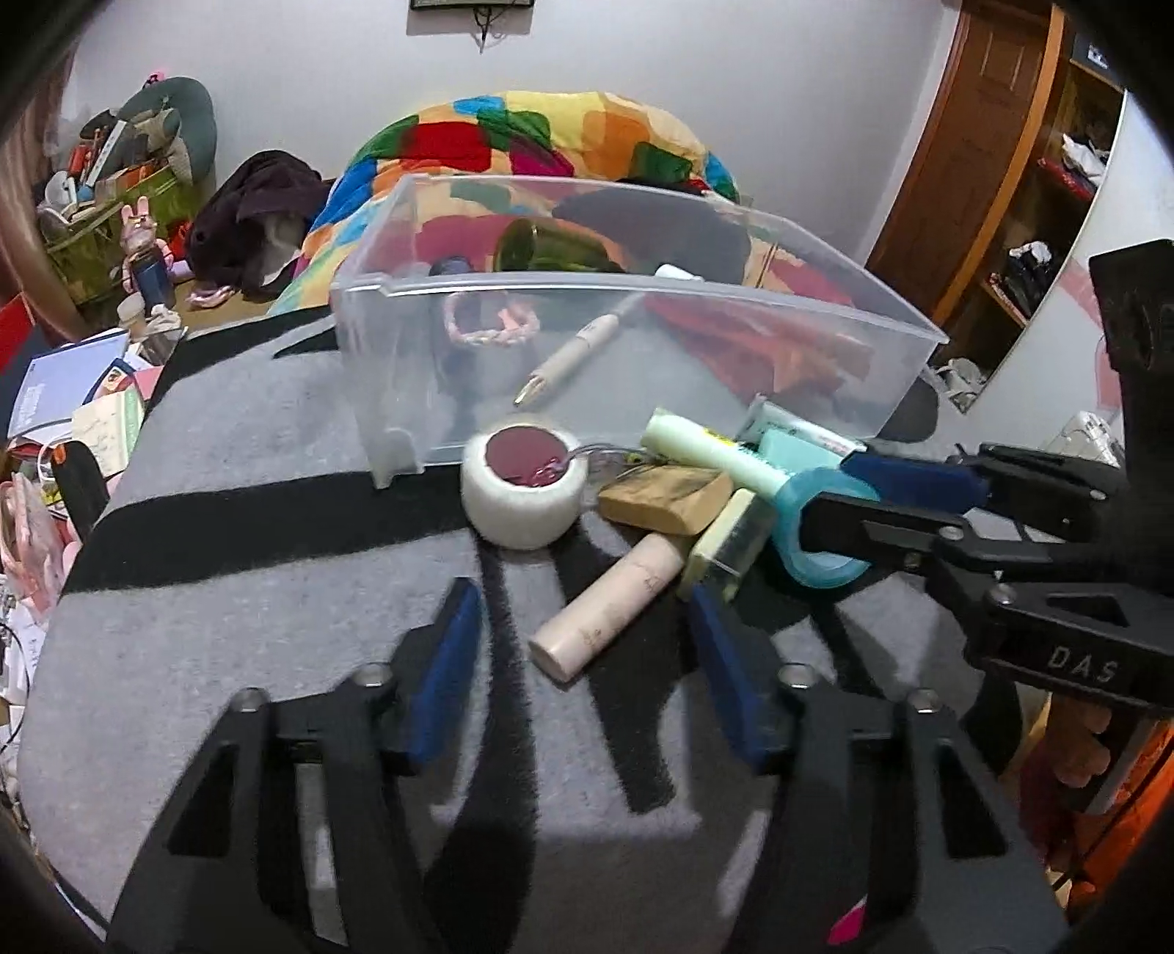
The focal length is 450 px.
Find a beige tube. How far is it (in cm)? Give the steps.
Position in the image: (585, 627)
Opposite edges: (591, 585), (628, 623)
Span in pixels = √((628 − 591)² + (623 − 585)²) = 53 px
True span ≈ 1.4 cm
Depth = focal length × true span ÷ span in pixels = 450 × 1.4 ÷ 53 = 11.9 cm
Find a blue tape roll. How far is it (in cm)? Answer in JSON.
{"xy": [821, 571], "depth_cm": 12.7}
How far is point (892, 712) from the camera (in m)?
0.062
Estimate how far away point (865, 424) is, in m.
0.205
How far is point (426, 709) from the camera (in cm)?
7.0
